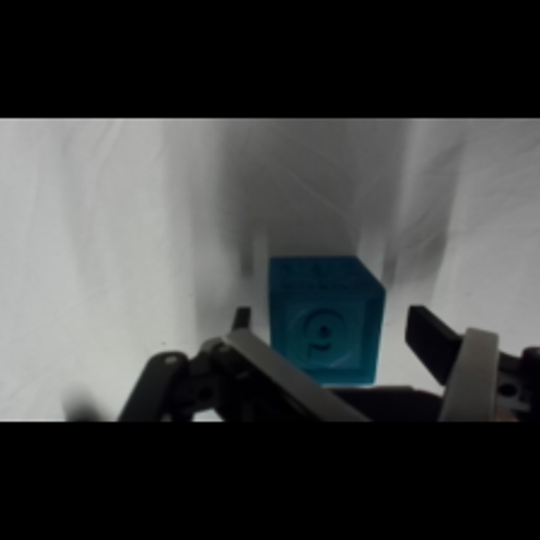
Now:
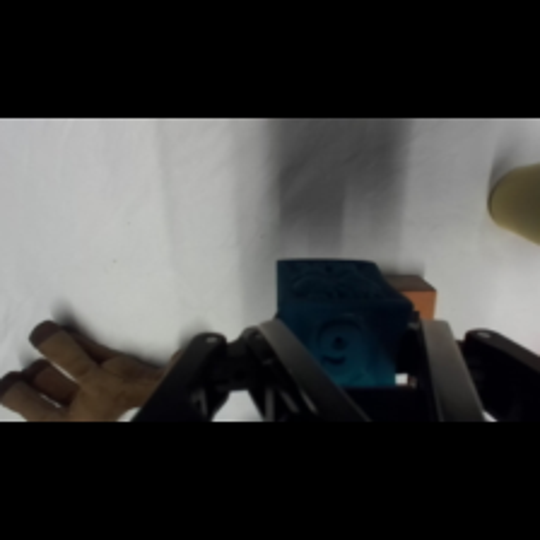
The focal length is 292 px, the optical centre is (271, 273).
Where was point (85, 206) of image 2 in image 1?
[125, 269]
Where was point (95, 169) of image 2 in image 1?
[145, 218]
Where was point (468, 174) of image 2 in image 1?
out of view
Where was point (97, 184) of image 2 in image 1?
[147, 239]
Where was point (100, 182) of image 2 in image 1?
[152, 236]
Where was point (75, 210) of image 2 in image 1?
[109, 275]
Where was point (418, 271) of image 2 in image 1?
out of view
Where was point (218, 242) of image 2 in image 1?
hidden
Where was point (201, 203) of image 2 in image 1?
hidden
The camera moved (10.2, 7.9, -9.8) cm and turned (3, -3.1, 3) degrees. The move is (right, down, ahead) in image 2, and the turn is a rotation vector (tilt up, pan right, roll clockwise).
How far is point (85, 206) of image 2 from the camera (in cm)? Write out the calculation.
In image 1: (125, 269)
Lens distortion: small
Corrected for the turn = (125, 269) rotated by (-3, 3.1, -3) degrees = (144, 291)
Disparity in y = 291 - 206 = 85 px
Pixels from centre = 291 - 273 = 18 px
Depth = (focal length · move down - pixels from centre · move ahead) / disparity = (292 · 7.9 - 18 · (-9.8)) / 85 = (2306.8 - (-176.4)) / 85 = 2483.2 / 85 = 29.2 cm
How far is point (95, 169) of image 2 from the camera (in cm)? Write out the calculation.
In image 1: (145, 218)
Lens distortion: small
Corrected for the turn = (145, 218) rotated by (-3, 3.1, -3) degrees = (162, 241)
Disparity in y = 241 - 169 = 72 px
Pixels from centre = 241 - 273 = -32 px
Depth = (focal length · move down - pixels from centre · move ahead) / disparity = (292 · 7.9 - (-32) · (-9.8)) / 72 = (2306.8 - 313.6) / 72 = 1993.2 / 72 = 27.7 cm
